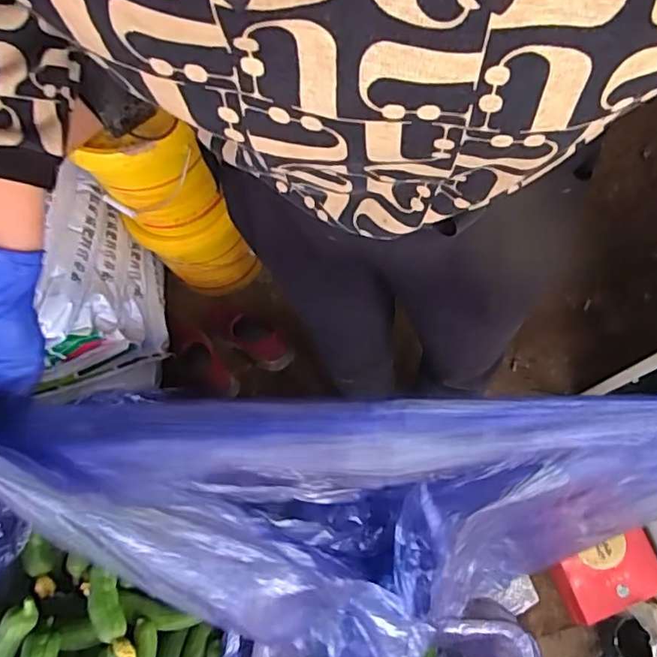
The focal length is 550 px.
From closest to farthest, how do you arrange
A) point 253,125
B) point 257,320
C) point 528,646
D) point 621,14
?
point 621,14, point 253,125, point 528,646, point 257,320

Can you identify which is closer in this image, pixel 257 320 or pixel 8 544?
pixel 8 544

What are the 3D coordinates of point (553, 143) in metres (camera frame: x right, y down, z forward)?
(0.097, -0.079, 0.228)

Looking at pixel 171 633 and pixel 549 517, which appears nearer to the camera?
pixel 549 517

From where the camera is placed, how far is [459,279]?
0.511 m

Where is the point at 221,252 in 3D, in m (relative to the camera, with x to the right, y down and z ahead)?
(-0.229, -0.169, 1.334)

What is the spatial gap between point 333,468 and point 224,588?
0.261 m

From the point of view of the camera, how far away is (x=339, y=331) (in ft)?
2.833

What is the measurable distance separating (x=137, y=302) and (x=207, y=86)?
107.0 centimetres

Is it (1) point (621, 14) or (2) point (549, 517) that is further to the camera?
(2) point (549, 517)

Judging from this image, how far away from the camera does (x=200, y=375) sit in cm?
127.7

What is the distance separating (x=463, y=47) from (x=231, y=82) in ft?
0.312

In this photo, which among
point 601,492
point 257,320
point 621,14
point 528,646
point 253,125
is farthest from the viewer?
point 257,320

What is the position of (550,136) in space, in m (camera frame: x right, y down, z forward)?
(0.094, -0.080, 0.224)

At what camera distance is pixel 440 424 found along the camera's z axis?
0.398 metres

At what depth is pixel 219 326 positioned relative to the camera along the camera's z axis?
143.7 cm

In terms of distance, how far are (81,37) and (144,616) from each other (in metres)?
0.830

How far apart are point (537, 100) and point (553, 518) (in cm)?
43.6

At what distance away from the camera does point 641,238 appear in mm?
1356

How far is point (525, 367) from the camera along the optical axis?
127.1 cm

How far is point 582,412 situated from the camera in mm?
379

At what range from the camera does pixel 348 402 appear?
40.9 cm

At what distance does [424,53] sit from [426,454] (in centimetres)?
28.2
